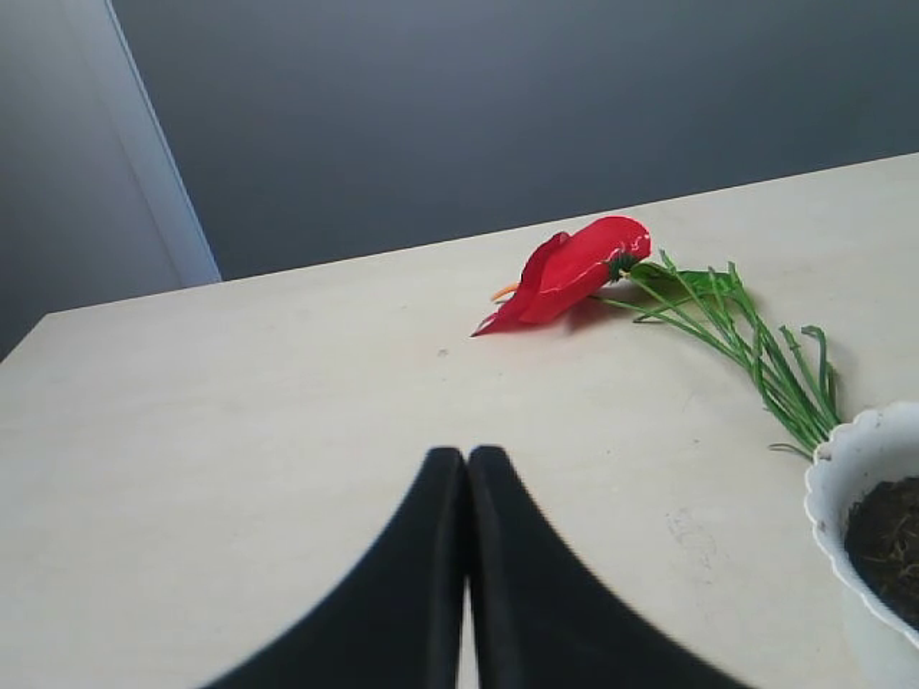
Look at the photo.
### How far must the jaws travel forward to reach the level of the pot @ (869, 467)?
155 millimetres along the approach axis.

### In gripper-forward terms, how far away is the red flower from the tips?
About 413 millimetres, forward only.

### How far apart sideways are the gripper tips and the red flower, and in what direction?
That's 89 millimetres right.

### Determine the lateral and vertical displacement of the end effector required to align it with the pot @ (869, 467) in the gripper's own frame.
Shift 170 millimetres right and 93 millimetres down.

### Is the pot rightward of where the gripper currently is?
yes

